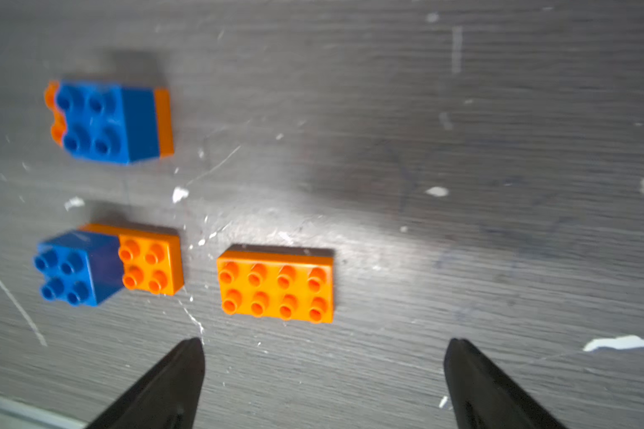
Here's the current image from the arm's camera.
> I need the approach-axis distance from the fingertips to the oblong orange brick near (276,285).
47 mm.
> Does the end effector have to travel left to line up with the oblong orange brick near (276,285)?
Yes.
